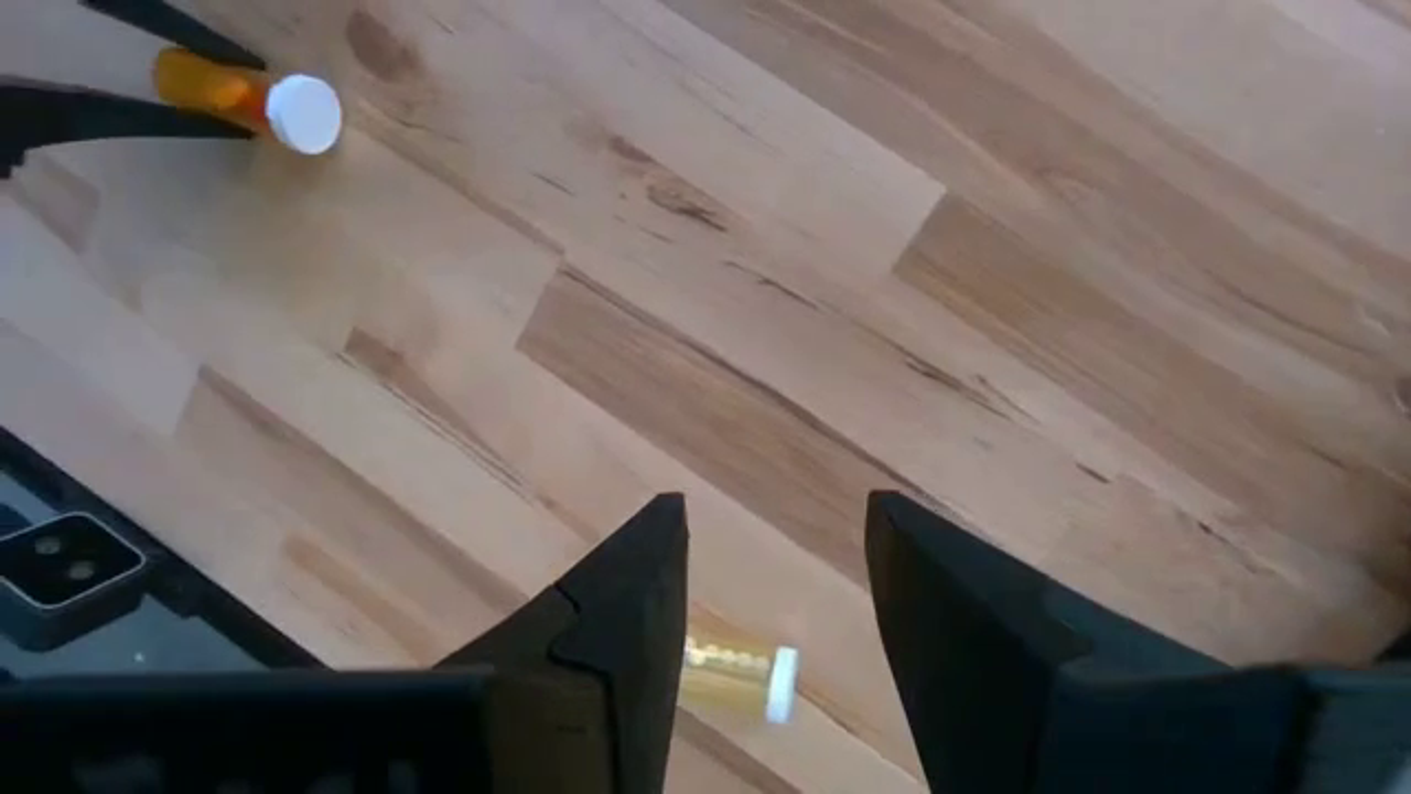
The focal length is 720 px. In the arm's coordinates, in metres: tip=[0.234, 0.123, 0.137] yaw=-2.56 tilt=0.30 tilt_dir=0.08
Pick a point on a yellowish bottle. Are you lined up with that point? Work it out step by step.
Yellowish bottle: pixel (737, 671)
Going straight down, the gripper lands at: (861, 366)
Offset right in the picture ≈ -0.042 m
Offset up in the picture ≈ -0.123 m
Picture right, in the arm's axes = (cos(yaw), sin(yaw)) = (cos(-2.56), sin(-2.56)) = (-0.836, -0.549)
Picture up, in the arm's axes = (-sin(yaw), cos(yaw)) = (0.549, -0.836)
Move = offset right × picture right + offset up × picture up = -0.042 × (-0.836, -0.549) + (-0.123) × (0.549, -0.836) = (-0.032, 0.126) m
Target = tip + move = (0.234, 0.123) + (-0.032, 0.126) = (0.202, 0.249) m
Length of the move = √((-0.032)² + 0.126²) = 0.130 m
Lined up (within 0.02 m)? 0.130 ≥ 0.02, so no
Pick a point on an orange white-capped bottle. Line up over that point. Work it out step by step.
Orange white-capped bottle: pixel (287, 106)
Going straight down, the gripper lands at: (861, 366)
Offset right in the picture ≈ -0.203 m
Offset up in the picture ≈ 0.088 m
Picture right, in the arm's axes = (cos(yaw), sin(yaw)) = (cos(-2.56), sin(-2.56)) = (-0.836, -0.549)
Picture up, in the arm's axes = (-sin(yaw), cos(yaw)) = (0.549, -0.836)
Move = offset right × picture right + offset up × picture up = -0.203 × (-0.836, -0.549) + 0.088 × (0.549, -0.836) = (0.218, 0.038) m
Target = tip + move = (0.234, 0.123) + (0.218, 0.038) = (0.452, 0.161) m
Length of the move = √(0.218² + 0.038²) = 0.221 m
Lined up before moving (within 0.02 m)? 0.221 ≥ 0.02, so no
